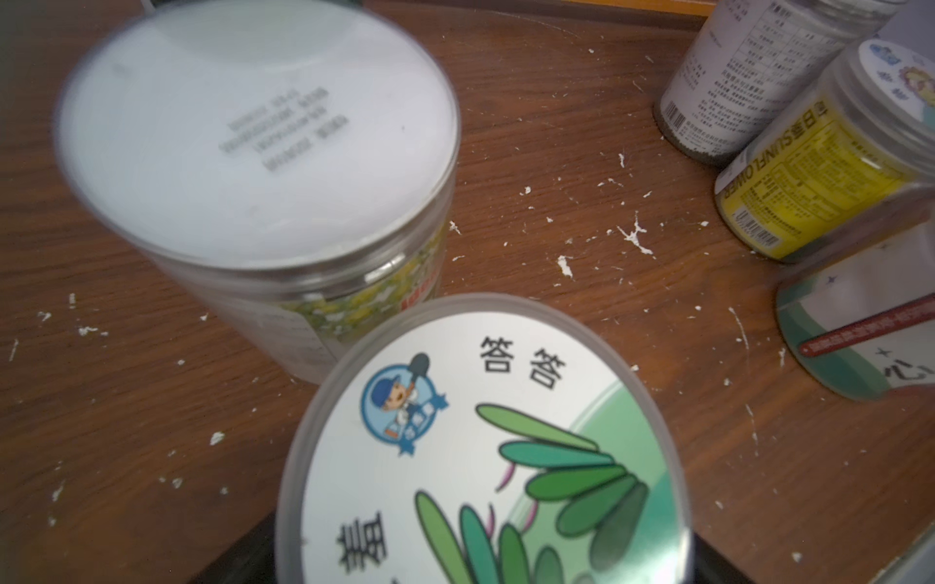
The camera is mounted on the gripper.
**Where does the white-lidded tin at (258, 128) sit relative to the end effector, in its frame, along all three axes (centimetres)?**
4.2cm left, then 8.9cm up, then 1.3cm forward

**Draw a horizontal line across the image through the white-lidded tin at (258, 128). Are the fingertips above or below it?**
below

